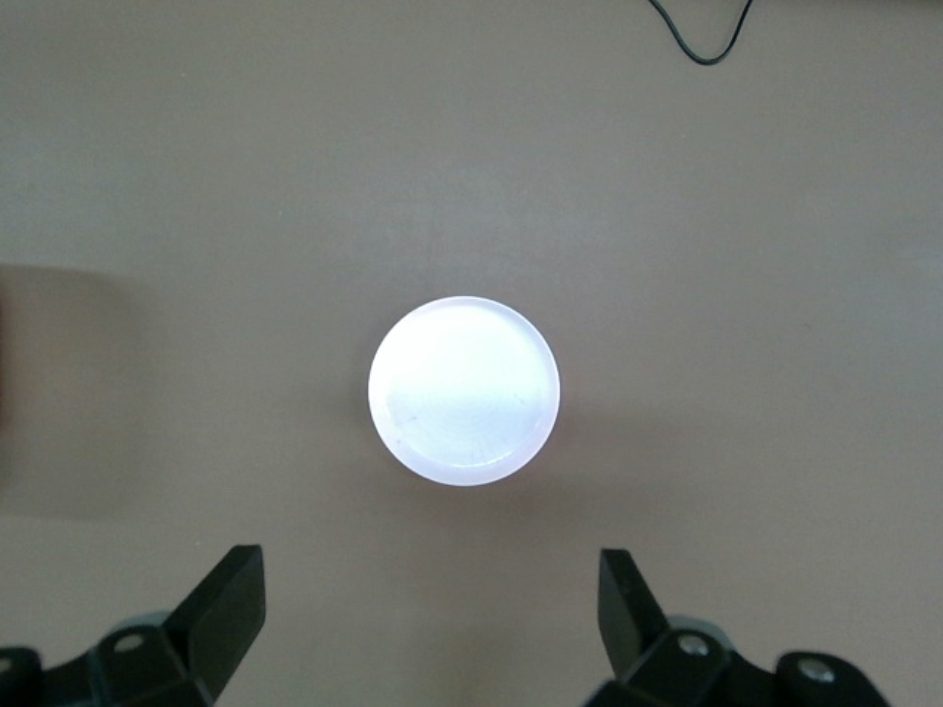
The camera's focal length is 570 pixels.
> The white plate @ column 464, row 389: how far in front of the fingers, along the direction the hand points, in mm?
405 mm
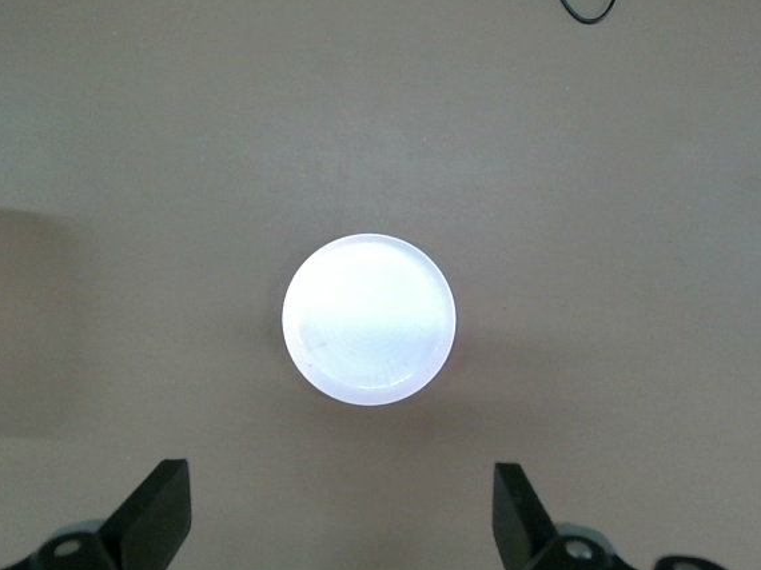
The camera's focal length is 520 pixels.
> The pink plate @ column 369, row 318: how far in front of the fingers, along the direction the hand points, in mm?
405 mm
